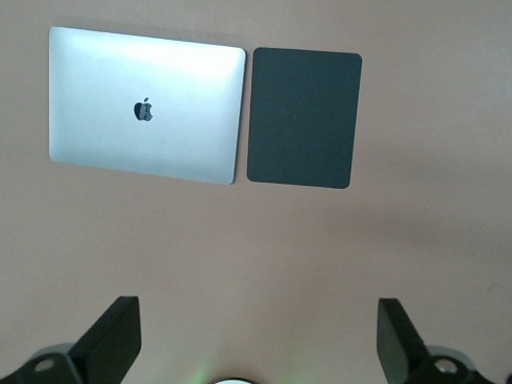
Query: Would you say the silver laptop at x=145, y=104 is narrower than 30 centimeters?
Result: Yes.
Query: Which way sideways should the silver laptop at x=145, y=104 move so that it sits halfway across the photo horizontally?
Result: Right.
